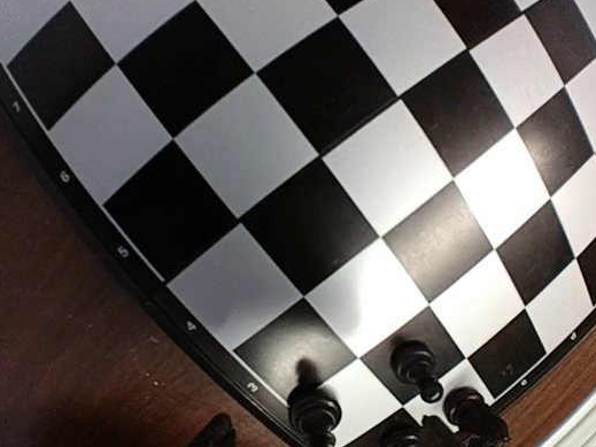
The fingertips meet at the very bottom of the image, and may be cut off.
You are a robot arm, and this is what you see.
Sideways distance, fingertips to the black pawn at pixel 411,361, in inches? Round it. 1 inch right, roughly.
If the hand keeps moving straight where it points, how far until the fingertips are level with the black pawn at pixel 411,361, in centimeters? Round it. 4 centimeters.
